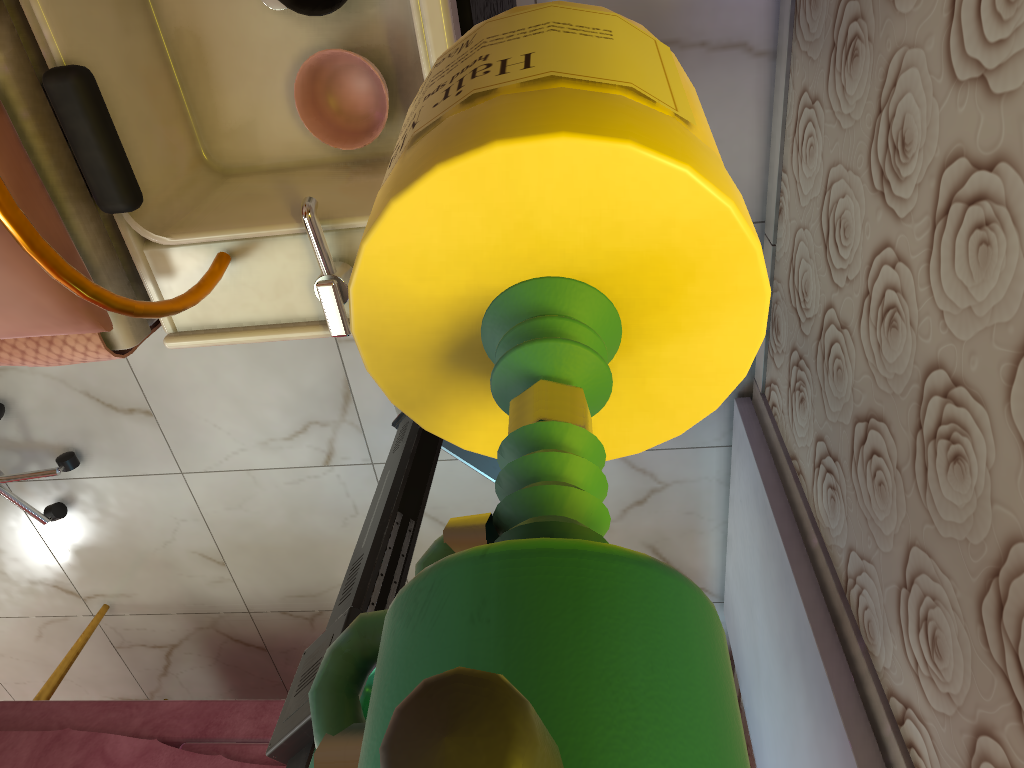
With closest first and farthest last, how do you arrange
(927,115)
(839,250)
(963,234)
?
(963,234) → (927,115) → (839,250)

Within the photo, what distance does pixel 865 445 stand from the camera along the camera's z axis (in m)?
1.07

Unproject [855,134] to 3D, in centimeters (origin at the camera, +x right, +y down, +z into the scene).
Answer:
(50.3, -36.6, 103.5)

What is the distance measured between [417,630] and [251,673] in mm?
2977

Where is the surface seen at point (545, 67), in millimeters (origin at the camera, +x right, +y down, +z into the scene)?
(6, -54, 120)

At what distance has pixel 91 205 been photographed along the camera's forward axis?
872 millimetres

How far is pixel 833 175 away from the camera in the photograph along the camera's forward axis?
1.14 m

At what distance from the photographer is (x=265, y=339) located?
36.27 inches

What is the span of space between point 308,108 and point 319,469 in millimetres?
1384

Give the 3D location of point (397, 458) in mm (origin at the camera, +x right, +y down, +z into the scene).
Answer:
(-234, 152, 1440)

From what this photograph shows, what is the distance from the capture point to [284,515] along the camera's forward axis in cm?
220.2

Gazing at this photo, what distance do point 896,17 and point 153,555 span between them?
2.45m

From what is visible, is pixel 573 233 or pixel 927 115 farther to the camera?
pixel 927 115

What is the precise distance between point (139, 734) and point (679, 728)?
2413 mm

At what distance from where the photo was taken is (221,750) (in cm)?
192.5

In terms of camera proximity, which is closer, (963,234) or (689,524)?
(963,234)

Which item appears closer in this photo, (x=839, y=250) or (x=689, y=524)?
(x=839, y=250)

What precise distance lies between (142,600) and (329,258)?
217.9 cm

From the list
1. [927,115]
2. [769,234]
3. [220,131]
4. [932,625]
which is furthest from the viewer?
[769,234]

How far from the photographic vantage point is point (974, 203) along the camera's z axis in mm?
722

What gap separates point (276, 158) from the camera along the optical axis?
3.128 ft

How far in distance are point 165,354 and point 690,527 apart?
5.127 ft

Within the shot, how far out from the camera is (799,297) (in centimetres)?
138.1
